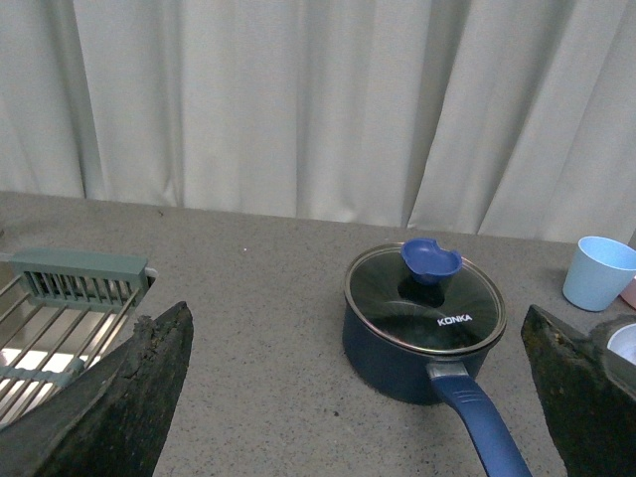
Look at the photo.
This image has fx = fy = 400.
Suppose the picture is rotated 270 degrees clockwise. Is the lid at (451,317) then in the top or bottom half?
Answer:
top
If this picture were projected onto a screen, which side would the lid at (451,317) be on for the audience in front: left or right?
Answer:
right
